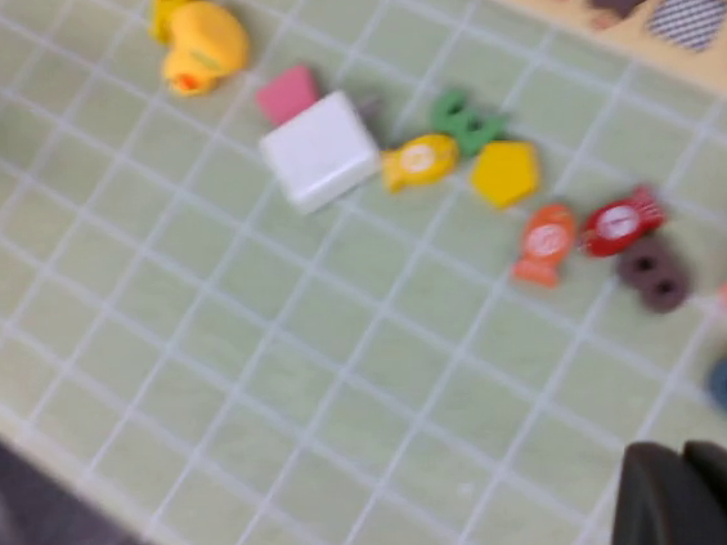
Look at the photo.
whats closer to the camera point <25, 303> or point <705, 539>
point <705, 539>
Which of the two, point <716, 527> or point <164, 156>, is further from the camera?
point <164, 156>
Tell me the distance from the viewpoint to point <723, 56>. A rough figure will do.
42 cm
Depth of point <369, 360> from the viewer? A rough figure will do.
43 cm
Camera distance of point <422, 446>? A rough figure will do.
41 cm
